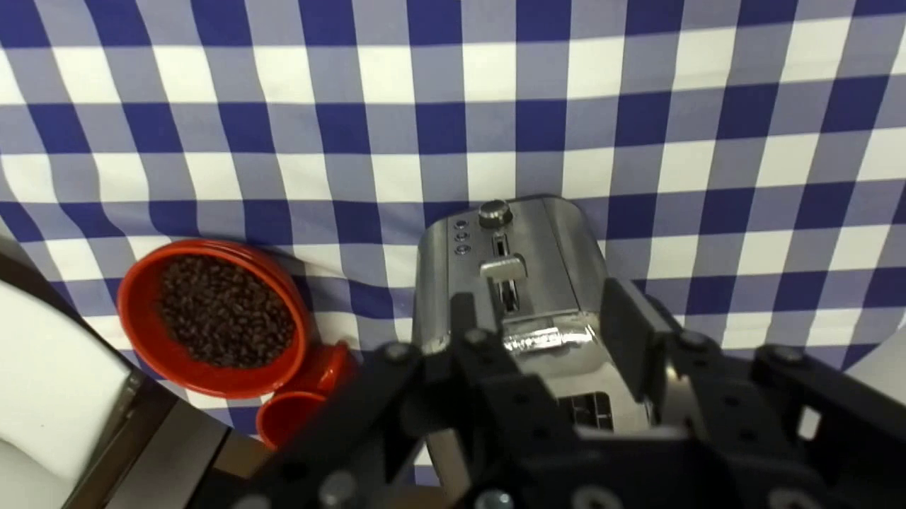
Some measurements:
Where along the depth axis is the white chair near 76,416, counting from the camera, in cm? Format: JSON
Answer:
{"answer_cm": 85.7}
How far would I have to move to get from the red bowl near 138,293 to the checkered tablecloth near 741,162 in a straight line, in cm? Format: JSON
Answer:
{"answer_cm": 52.6}
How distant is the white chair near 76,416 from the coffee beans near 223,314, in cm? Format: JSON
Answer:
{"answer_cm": 59.4}
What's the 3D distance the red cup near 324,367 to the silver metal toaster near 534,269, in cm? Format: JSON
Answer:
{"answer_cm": 25.2}
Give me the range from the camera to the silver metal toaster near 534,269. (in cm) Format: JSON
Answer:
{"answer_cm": 34.0}
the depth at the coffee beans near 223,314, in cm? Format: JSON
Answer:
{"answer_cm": 48.1}
